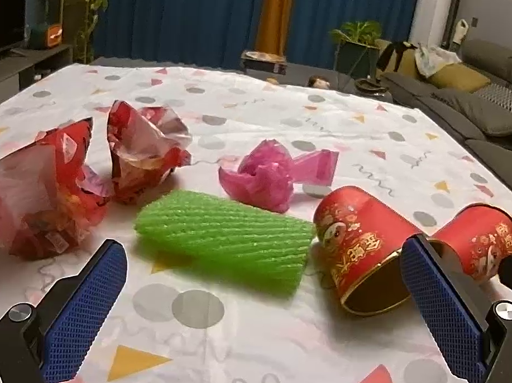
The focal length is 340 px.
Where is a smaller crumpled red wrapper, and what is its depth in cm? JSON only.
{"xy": [145, 150], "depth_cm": 25.6}
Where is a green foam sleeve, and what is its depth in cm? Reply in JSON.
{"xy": [224, 239], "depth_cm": 21.5}
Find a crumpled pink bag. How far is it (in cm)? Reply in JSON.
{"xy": [268, 175], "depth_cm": 26.6}
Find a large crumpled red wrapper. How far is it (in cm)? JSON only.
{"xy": [36, 192], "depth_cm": 18.1}
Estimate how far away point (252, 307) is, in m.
0.20
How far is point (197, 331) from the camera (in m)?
0.17
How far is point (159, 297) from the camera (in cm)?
19.1
